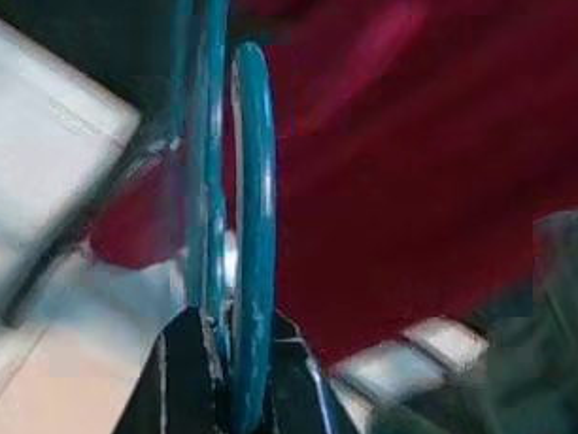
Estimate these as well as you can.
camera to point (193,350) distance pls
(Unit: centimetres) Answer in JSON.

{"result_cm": 9}

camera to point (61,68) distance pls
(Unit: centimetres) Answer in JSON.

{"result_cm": 112}

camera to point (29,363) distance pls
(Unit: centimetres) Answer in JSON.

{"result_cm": 85}

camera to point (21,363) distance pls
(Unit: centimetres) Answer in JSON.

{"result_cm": 85}

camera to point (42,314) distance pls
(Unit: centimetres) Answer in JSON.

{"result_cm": 89}

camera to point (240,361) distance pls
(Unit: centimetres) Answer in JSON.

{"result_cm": 8}

